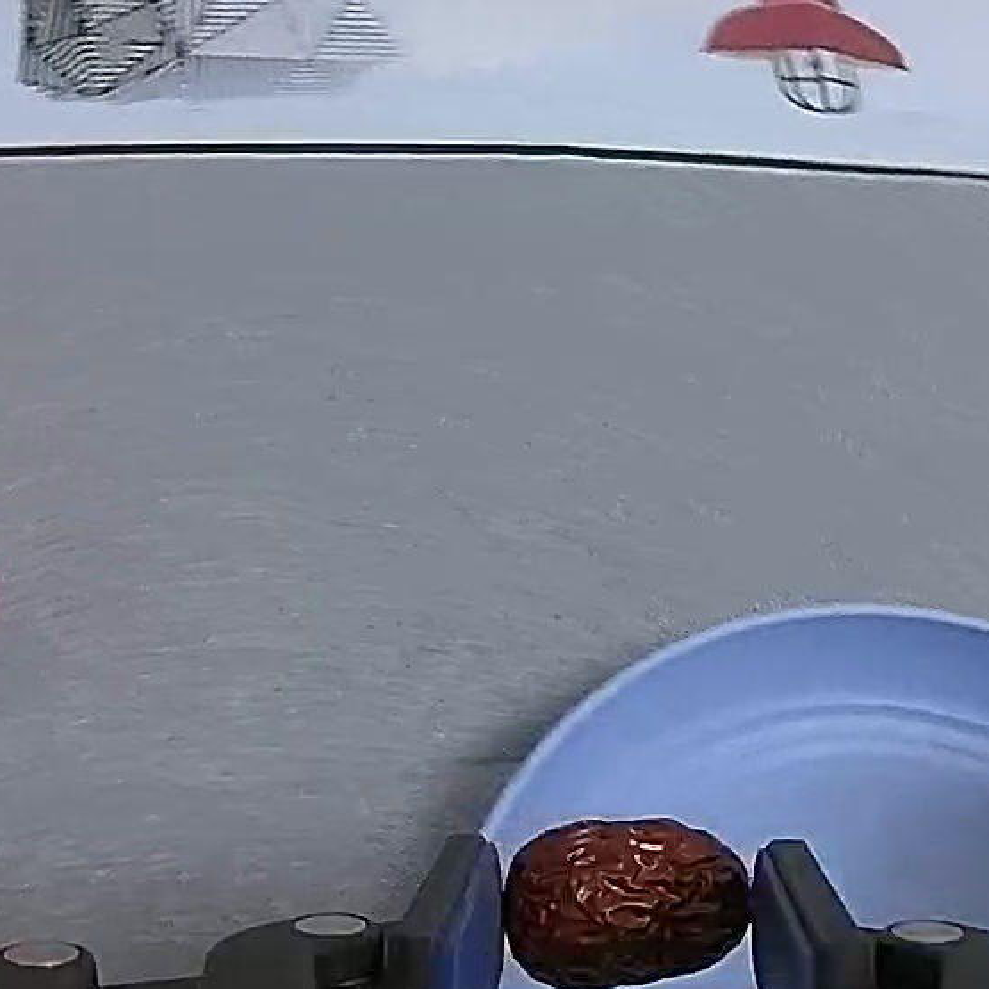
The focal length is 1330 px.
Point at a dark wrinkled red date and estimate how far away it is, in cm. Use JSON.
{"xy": [608, 906], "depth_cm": 13.9}
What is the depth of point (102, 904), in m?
0.229
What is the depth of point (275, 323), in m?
0.332
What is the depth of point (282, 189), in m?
0.365
